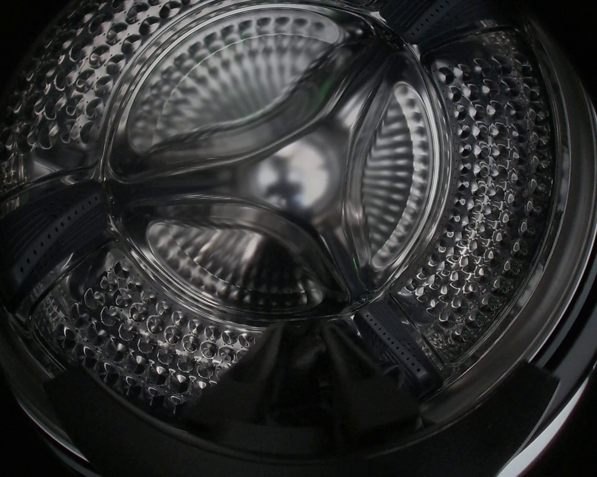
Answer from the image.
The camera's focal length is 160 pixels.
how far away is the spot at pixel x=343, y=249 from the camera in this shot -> About 218 mm
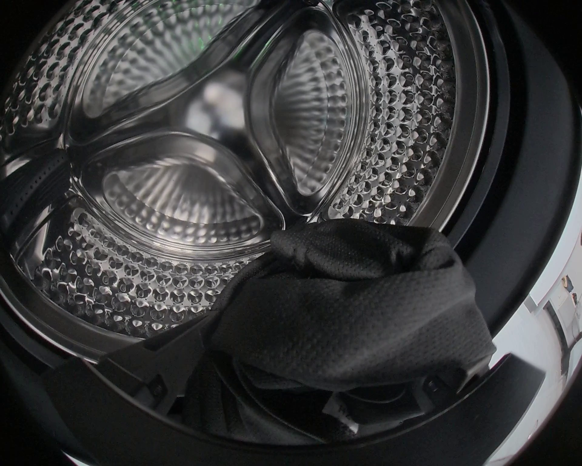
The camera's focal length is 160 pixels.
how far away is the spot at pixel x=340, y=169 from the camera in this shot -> About 296 mm
